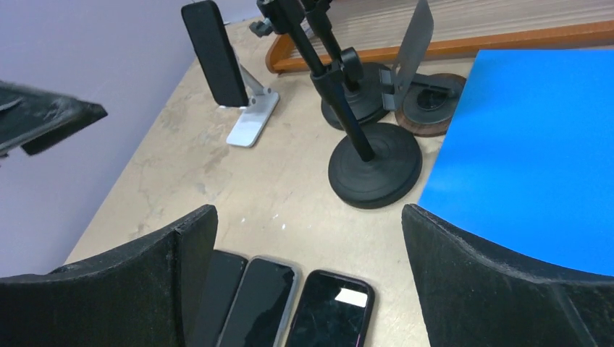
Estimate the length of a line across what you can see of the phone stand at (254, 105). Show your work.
True span ~ 11.2 cm
Edge pixels: (247, 147), (259, 82)
Apparent span = sqrt((259 - 247)**2 + (147 - 82)**2) = 66 px
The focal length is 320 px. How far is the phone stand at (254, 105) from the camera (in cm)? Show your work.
Depth = focal length * true span / apparent span = 320 * 11.2 / 66 = 54.3 cm
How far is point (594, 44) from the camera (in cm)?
31.4
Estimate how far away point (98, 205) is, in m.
0.670
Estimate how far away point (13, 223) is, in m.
0.565
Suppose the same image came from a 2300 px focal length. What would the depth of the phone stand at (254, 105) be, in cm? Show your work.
Depth = focal length * true span / apparent span = 2300 * 11.2 / 66 = 390.3 cm
